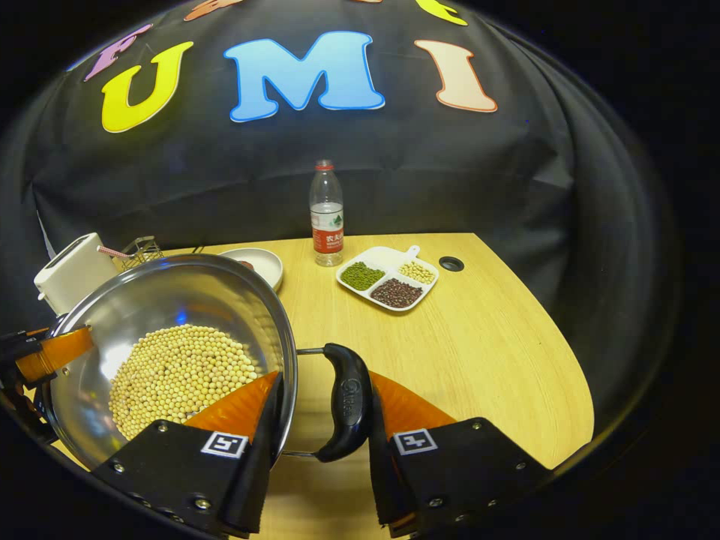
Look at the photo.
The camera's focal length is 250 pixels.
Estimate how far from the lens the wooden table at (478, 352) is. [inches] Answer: about 12.0 inches
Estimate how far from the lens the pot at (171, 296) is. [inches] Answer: about 7.7 inches
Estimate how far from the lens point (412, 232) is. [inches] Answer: about 24.1 inches
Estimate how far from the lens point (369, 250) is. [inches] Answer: about 19.7 inches
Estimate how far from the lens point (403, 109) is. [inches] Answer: about 16.9 inches
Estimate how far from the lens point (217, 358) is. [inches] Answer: about 6.8 inches
